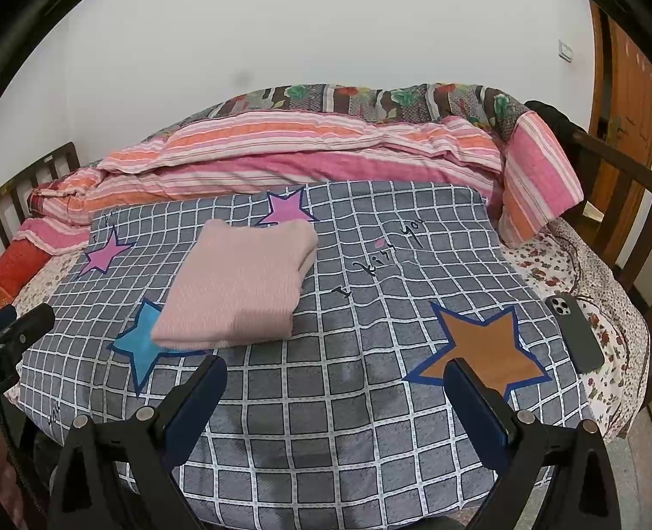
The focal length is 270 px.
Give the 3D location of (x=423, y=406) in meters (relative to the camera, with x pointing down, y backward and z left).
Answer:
(0.141, -0.226, -0.098)

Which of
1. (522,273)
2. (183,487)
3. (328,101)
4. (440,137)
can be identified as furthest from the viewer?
(328,101)

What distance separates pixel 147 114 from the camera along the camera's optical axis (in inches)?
26.31

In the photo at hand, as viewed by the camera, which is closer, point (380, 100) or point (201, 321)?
point (201, 321)

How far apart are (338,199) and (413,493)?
50.1cm

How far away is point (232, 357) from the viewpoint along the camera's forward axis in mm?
276

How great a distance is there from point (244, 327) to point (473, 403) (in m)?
0.239

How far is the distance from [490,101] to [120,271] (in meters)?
0.918

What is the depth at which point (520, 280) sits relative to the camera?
1.226ft

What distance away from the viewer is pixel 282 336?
10.74 inches

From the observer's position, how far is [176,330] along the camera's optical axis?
265 millimetres

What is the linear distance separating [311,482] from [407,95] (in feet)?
2.581

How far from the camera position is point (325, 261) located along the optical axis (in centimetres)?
42.6

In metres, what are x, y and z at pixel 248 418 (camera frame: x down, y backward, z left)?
(0.152, -0.227, 0.080)

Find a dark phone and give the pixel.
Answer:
[574, 330]

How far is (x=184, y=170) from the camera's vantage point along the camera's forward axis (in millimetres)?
548

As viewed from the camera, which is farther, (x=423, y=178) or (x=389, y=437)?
(x=423, y=178)

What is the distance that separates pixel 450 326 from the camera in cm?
29.9
